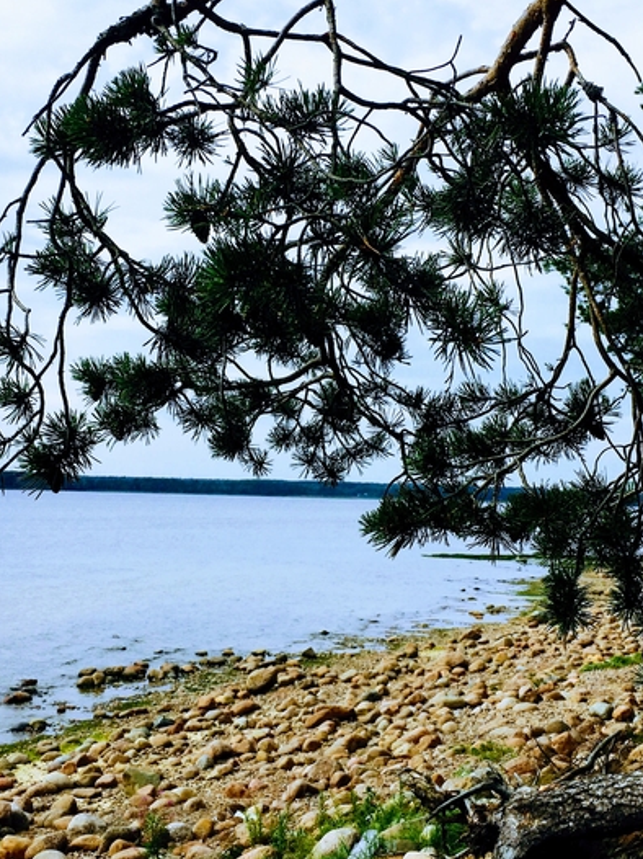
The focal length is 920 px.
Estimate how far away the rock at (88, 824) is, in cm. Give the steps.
Edges: (65, 830), (105, 821)
True size ≈ 27.7 cm
Size in the image = √((105 - 65)² + (830 - 821)²) = 41 px
Depth = focal length · true size / size in the image = 920 · 27.7 / 41 = 621.6 cm
